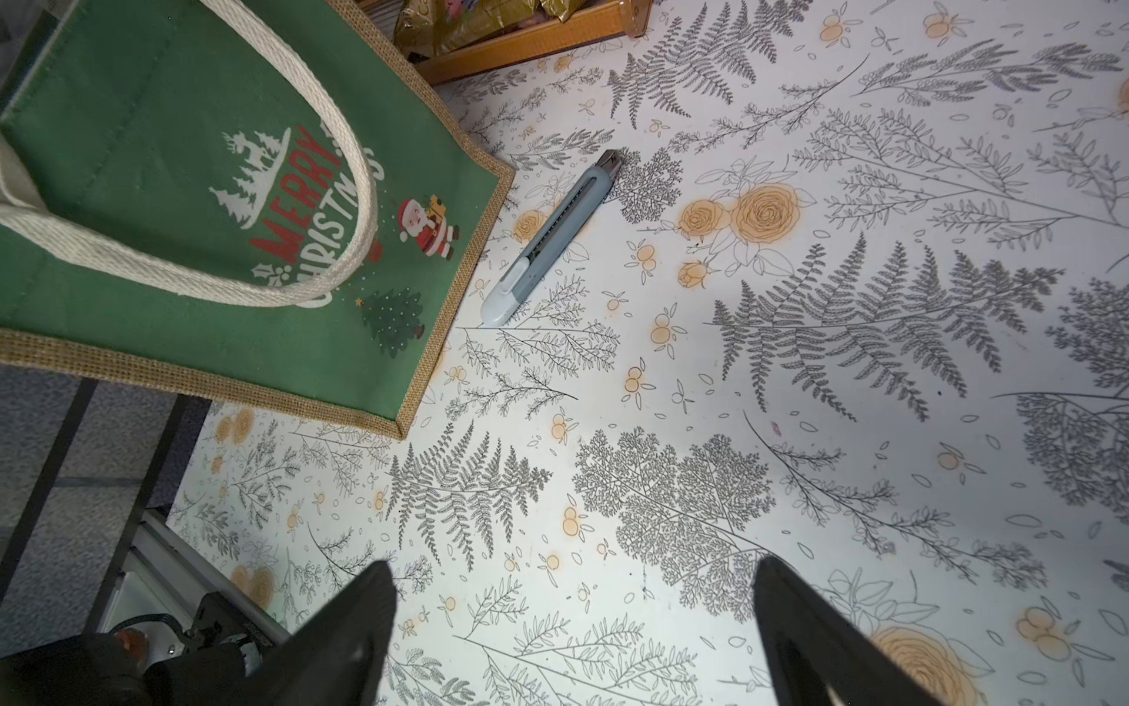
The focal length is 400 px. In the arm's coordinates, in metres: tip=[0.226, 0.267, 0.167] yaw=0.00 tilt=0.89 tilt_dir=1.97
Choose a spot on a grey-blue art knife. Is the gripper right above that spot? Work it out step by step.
Grey-blue art knife: at (551, 236)
Where the gripper would land: (690, 537)
Offset right in the picture ≈ -0.087 m
Offset up in the picture ≈ 0.205 m
Picture right, in the arm's axes = (cos(yaw), sin(yaw)) = (cos(0.00), sin(0.00)) = (1.000, 0.000)
Picture up, in the arm's axes = (-sin(yaw), cos(yaw)) = (0.000, 1.000)
Move = offset right × picture right + offset up × picture up = -0.087 × (1.000, 0.000) + 0.205 × (0.000, 1.000) = (-0.087, 0.205) m
Target = tip + move = (0.226, 0.267) + (-0.087, 0.205) = (0.139, 0.472) m
Length of the move = √((-0.087)² + 0.205²) = 0.223 m
Lined up (within 0.02 m)? 0.223 ≥ 0.02, so no
